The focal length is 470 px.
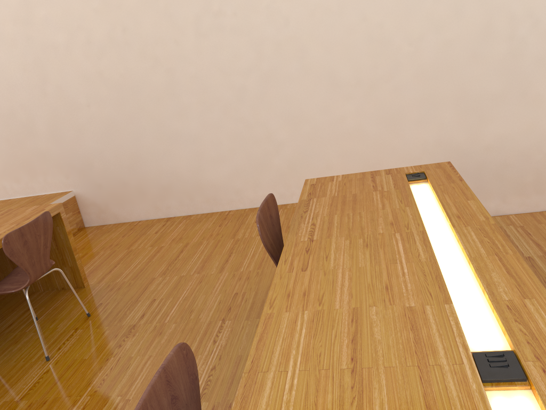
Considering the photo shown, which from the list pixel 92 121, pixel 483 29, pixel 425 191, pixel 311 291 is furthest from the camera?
pixel 92 121

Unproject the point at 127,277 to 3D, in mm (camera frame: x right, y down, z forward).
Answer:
(-1009, 500, 3273)

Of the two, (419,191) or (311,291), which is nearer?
(311,291)

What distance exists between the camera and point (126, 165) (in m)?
4.30

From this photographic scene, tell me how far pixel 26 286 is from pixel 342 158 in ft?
8.31

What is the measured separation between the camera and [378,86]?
3721 millimetres

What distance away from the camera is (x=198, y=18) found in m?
3.76

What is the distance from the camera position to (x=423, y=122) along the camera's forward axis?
3761 millimetres

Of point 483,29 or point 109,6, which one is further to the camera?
point 109,6

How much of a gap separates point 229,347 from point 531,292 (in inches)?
56.9

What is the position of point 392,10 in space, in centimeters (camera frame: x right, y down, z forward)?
(89, -145, 352)

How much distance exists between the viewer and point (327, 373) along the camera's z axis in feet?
3.51

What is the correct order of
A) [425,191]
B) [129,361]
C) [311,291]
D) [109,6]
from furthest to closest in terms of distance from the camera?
[109,6]
[129,361]
[425,191]
[311,291]

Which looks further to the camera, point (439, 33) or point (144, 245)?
point (144, 245)

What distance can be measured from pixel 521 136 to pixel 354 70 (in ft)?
4.58

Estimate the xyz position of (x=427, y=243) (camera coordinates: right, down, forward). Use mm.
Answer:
(524, 129, 1599)

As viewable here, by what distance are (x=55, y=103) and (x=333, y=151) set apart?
8.17ft

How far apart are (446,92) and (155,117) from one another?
2400 millimetres

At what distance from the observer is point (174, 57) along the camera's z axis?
390cm

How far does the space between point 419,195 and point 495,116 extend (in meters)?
1.98

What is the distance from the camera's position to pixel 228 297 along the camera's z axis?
2.75 metres

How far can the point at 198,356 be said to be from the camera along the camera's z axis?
7.39 feet

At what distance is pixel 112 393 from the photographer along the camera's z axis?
2103mm
